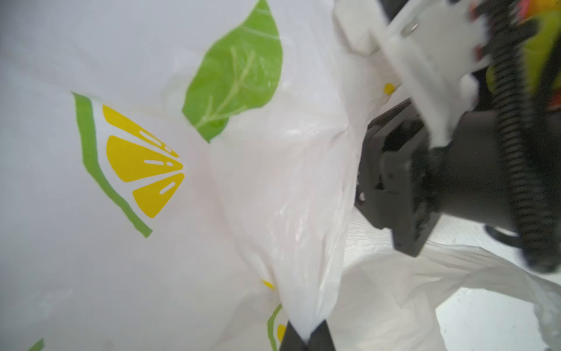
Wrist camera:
Q: The spot at pixel 305,323 is how far from the camera, in inches?
A: About 2.7 in.
Q: The spot at pixel 451,290 is how far from the camera, in inches?
A: About 6.6 in.
Q: The spot at pixel 486,288 is how far from the camera, in inches?
A: About 6.6 in.
